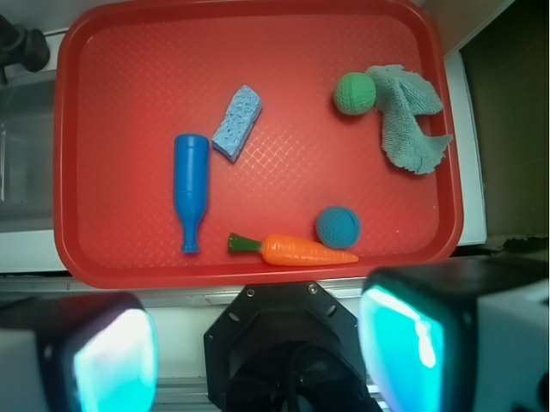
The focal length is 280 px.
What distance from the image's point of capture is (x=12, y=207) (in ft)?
0.93

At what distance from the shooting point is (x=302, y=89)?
0.29 metres

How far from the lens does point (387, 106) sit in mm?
275

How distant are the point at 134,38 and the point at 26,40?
116 mm

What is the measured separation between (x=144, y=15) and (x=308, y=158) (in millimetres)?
237

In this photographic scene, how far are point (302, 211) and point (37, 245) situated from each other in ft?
0.91

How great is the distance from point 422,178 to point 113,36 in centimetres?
36.4

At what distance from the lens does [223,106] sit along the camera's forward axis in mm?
291

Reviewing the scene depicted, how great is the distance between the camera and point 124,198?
28.3 centimetres

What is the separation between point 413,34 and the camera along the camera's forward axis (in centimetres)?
30.0

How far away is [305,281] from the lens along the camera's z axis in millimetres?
266

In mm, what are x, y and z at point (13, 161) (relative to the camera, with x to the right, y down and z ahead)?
(-269, -52, 285)

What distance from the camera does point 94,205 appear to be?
28.1 centimetres

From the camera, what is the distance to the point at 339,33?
11.80 inches

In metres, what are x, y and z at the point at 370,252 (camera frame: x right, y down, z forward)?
(0.111, 0.043, 0.285)

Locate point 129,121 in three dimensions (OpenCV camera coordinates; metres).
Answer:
(-0.137, -0.092, 0.288)

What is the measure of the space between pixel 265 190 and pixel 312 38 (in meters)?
0.17

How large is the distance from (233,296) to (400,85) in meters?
0.26
